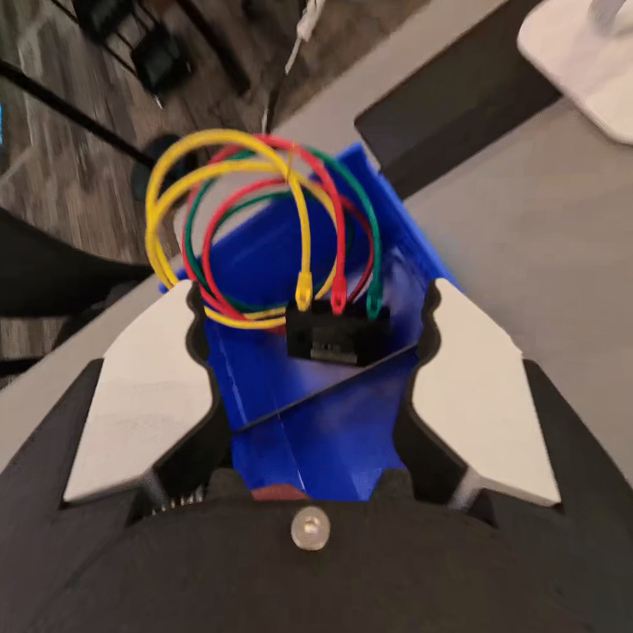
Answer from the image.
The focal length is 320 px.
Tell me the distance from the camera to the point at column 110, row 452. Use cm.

6.4 cm

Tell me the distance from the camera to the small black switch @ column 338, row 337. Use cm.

26.5 cm

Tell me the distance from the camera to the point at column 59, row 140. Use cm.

210.9 cm

